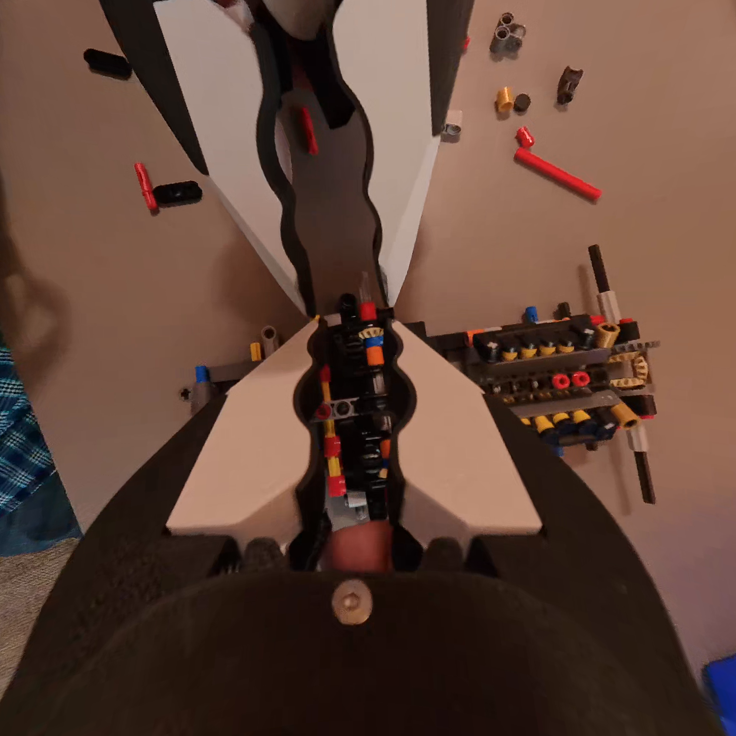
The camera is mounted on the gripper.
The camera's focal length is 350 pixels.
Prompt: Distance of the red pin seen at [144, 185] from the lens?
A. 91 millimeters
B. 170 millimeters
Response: B.

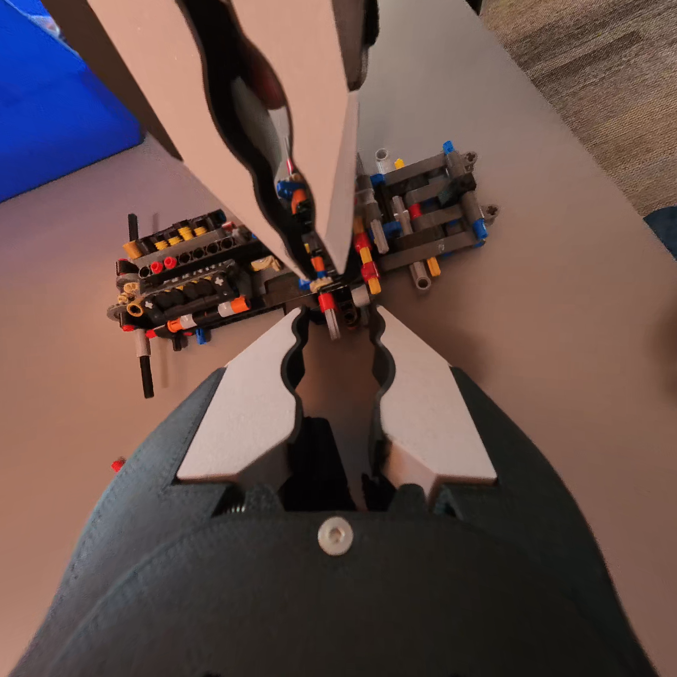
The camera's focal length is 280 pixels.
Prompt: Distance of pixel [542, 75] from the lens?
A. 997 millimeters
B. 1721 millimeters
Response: A.

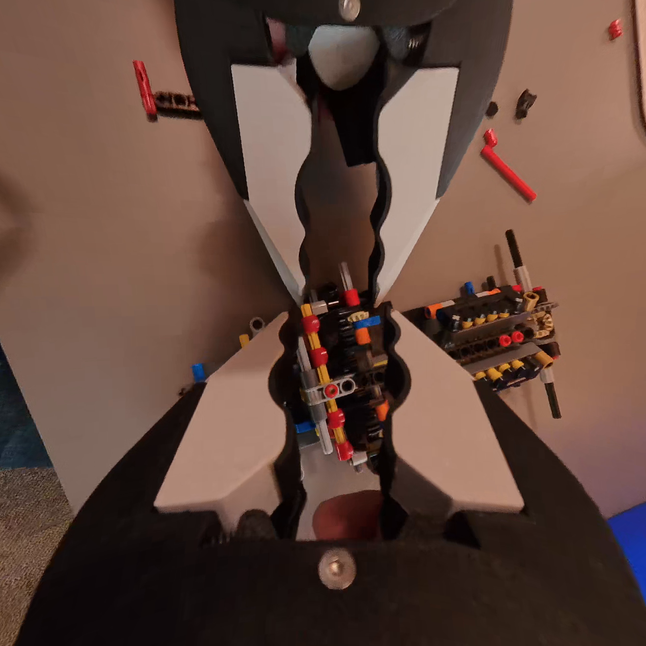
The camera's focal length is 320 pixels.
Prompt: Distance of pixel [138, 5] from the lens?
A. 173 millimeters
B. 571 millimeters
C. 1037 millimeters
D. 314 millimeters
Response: A.

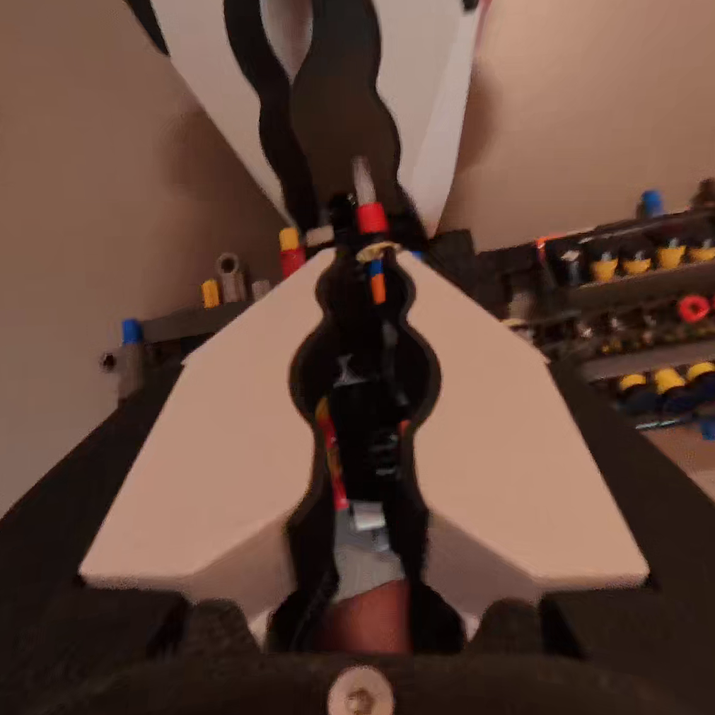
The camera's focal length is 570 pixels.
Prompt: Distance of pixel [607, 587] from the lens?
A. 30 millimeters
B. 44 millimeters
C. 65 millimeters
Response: C.

